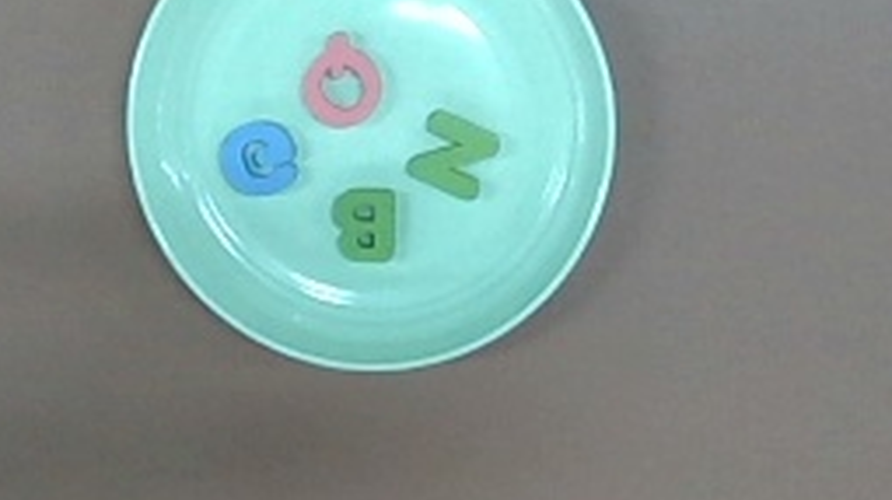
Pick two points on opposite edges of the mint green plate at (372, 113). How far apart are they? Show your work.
True size: about 19.8 cm
Edges: (131, 125), (613, 125)
Size in pixels = 613 - 131 = 482 px
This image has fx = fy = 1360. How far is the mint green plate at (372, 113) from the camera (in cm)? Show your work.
Distance from the camera = focal length * true size / size in pixels = 1360 * 19.8 / 482 = 55.9 cm
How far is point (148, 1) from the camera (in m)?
0.564
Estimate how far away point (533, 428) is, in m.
0.602
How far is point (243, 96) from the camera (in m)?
0.569
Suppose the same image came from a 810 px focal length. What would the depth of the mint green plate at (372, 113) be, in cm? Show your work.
Distance from the camera = focal length * true size / size in pixels = 810 * 19.8 / 482 = 33.3 cm
